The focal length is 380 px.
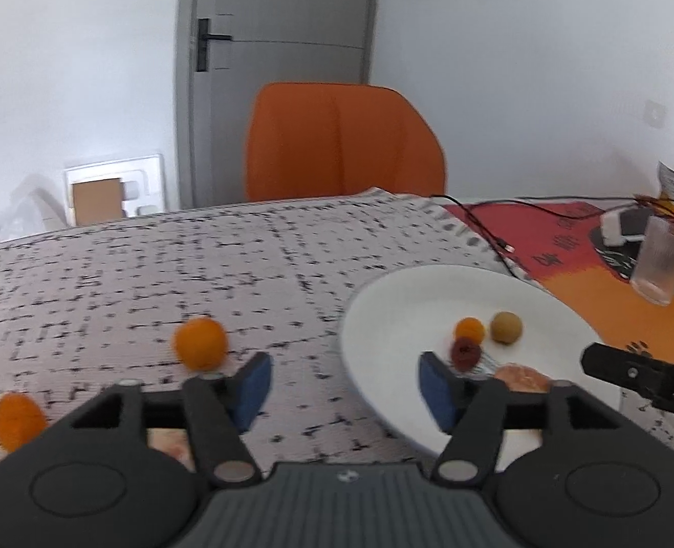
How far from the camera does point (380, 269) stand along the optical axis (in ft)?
1.253

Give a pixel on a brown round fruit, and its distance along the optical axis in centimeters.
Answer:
[506,327], 27.7 centimeters

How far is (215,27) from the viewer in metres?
1.264

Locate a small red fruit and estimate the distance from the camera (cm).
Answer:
[465,354], 24.9 cm

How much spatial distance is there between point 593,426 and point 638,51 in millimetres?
895

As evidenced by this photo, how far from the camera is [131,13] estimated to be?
43.12 inches

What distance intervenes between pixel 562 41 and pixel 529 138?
0.957ft

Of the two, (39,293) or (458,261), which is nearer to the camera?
(39,293)

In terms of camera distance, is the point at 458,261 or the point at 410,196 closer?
the point at 458,261

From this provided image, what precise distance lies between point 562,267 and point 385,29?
1.458 meters

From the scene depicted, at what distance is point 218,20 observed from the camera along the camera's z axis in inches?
49.21

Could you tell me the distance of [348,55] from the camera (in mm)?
1539

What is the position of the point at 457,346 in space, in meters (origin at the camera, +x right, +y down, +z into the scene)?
(0.083, 0.051, 0.252)

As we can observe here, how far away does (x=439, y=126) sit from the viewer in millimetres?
1241

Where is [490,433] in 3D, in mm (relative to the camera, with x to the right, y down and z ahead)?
(32, 34, 70)

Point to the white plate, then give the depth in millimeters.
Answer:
(401, 301), 292 millimeters

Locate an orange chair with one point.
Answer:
(340, 143)

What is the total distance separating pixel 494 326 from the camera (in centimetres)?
28.3

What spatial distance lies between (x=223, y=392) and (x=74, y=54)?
1.704 meters

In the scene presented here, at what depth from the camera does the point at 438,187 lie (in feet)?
2.730

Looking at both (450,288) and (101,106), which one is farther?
(101,106)
